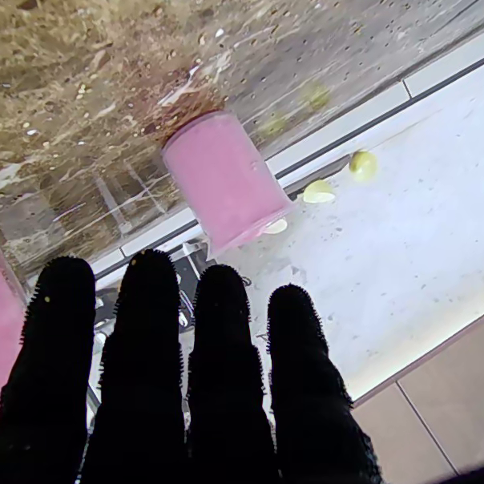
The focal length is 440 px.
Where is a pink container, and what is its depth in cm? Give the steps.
Pixel: (239, 201)
Edge pixels: (194, 119), (256, 236)
Size in pixels = √((256 - 194)² + (236 - 119)²) = 132 px
Actual size ≈ 8.2 cm
Distance from the camera = focal length · actual size / size in pixels = 440 · 8.2 / 132 = 27.3 cm
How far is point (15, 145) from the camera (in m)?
0.19
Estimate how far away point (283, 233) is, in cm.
65.1
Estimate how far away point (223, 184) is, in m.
0.27
